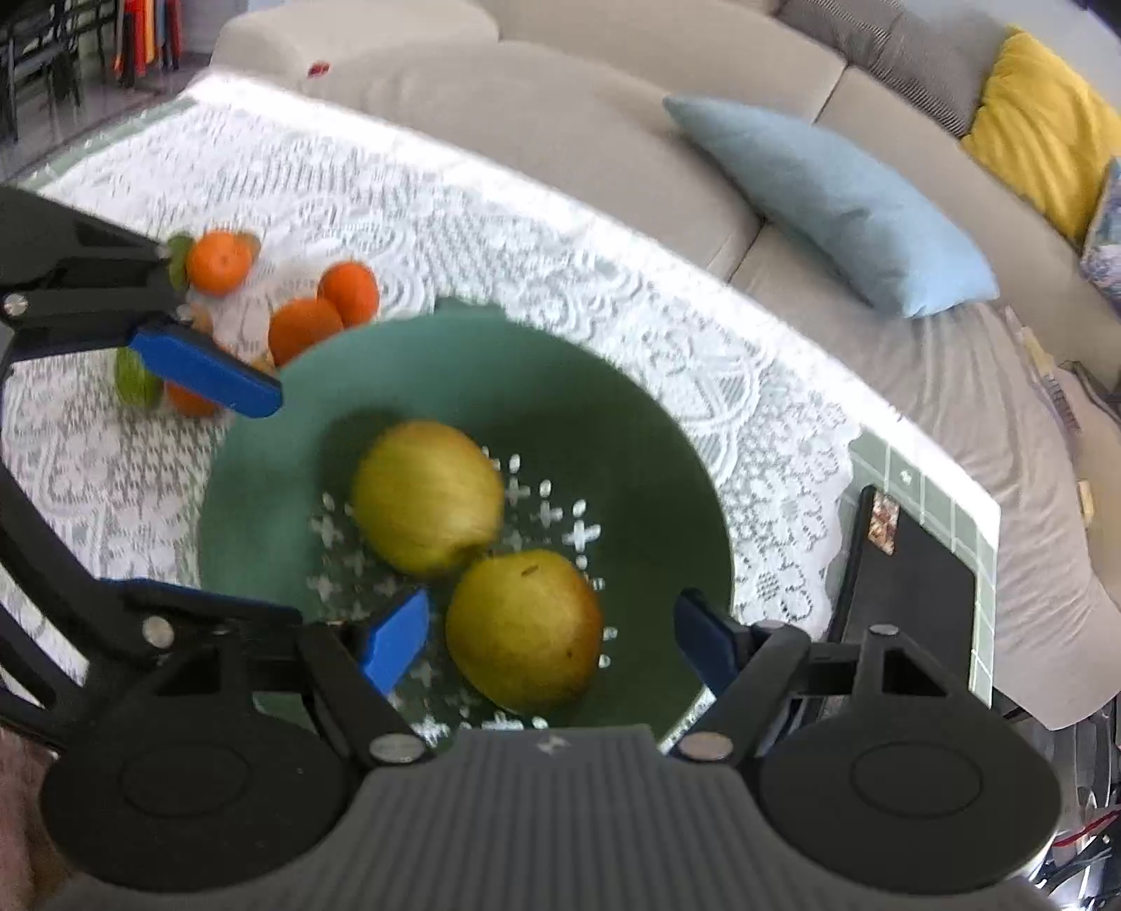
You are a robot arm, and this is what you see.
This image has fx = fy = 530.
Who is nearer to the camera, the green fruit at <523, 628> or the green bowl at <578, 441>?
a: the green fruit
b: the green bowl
a
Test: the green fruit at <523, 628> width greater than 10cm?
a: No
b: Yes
a
